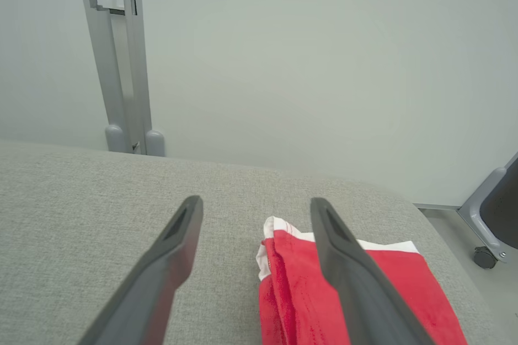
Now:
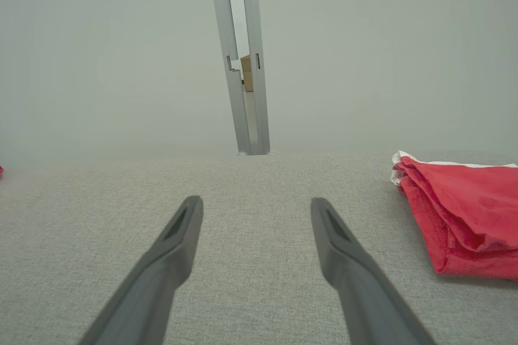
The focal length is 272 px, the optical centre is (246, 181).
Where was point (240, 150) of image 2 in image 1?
[110, 120]
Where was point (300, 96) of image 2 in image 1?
[194, 65]
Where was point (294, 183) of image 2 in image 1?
[121, 236]
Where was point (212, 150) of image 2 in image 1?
[70, 115]
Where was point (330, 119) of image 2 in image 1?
[228, 102]
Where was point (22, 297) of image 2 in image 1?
out of view
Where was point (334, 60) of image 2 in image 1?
[240, 27]
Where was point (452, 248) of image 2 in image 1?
out of view
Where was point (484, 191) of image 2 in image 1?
hidden
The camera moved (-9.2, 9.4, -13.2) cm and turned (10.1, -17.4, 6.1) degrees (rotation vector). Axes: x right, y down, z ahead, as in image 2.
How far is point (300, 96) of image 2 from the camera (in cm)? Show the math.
Match in image 1: (194, 65)
Lens distortion: small
Corrected for the turn = (194, 65) rotated by (-10.1, 17.4, -6.1) degrees = (269, 121)
Parallax in x = 269 - 300 = -31 px
Pixels from centre = 269 - 246 = 23 px
Depth = (focal length * move right - pixels from centre * move ahead) / parallax = (272 * (-9.2) - 23 * (-13.2)) / (-31) = (-2502.4 - (-303.6)) / (-31) = -2198.8 / (-31) = 70.9 cm
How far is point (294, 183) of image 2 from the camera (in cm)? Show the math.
Match in image 1: (121, 236)
Lens distortion: small
Corrected for the turn = (121, 236) rotated by (-10.1, 17.4, -6.1) degrees = (216, 290)
Parallax in y = 290 - 183 = 107 px
Pixels from centre = 290 - 181 = 109 px
Depth = (focal length * move down - pixels from centre * move ahead) / parallax = (272 * 9.4 - 109 * (-13.2)) / 107 = (2556.8 - (-1438.8)) / 107 = 3995.6 / 107 = 37.3 cm
